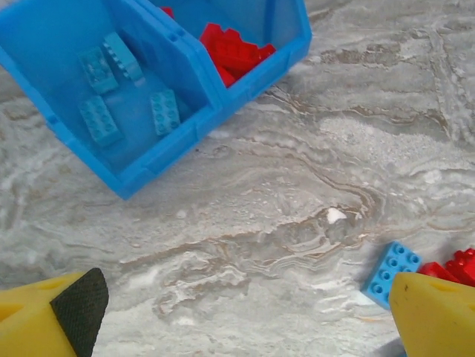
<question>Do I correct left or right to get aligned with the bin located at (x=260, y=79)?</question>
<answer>right</answer>
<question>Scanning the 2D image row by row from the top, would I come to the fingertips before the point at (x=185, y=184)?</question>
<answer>no</answer>
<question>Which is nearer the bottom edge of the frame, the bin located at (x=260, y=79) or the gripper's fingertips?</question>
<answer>the gripper's fingertips</answer>
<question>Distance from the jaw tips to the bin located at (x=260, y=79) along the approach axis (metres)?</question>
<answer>0.305</answer>
